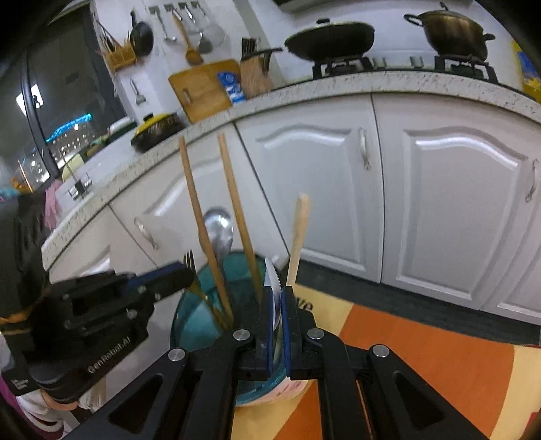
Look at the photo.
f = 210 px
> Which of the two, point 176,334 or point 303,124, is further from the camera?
Point 303,124.
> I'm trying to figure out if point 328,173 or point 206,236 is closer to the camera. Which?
Point 206,236.
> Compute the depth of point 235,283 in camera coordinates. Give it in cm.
Approx. 19.1 centimeters.
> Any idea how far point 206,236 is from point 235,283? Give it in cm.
Approx. 5.3 centimeters.
